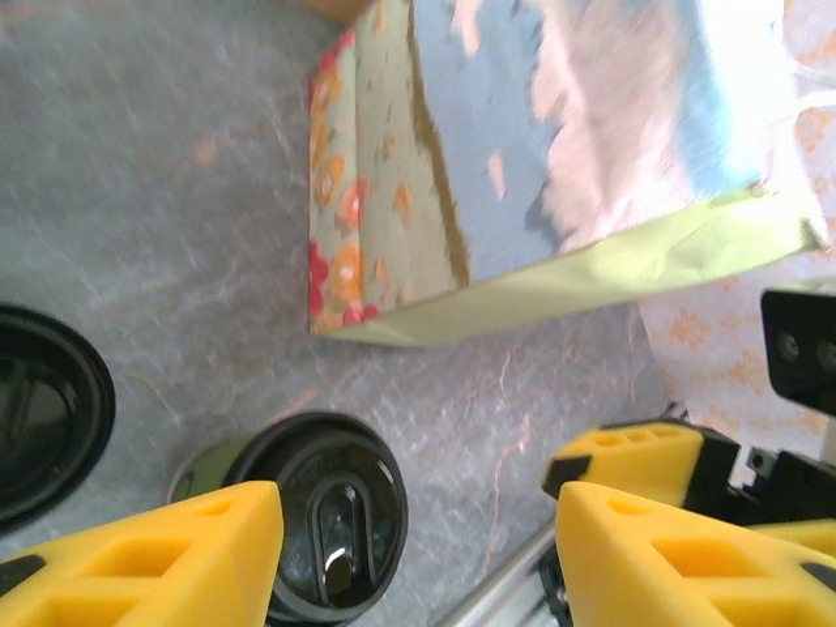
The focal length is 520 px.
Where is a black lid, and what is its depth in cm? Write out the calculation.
Pixel: (56, 385)
Endpoints: (57, 321), (57, 503)
Size in the image = 503 - 321 = 182 px
True size: about 7.2 cm
Distance from the camera = focal length * true size / size in the image = 520 * 7.2 / 182 = 20.6 cm
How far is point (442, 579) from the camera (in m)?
0.39
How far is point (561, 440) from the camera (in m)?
0.53
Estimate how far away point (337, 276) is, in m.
0.33
